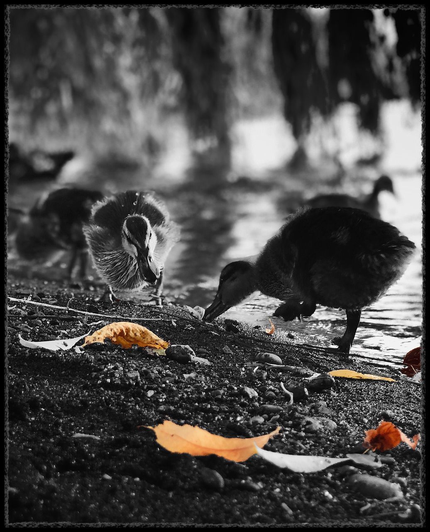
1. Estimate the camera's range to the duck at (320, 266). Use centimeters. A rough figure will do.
63
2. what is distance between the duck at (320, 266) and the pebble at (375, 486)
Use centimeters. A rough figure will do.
19
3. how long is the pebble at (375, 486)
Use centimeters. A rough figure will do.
4
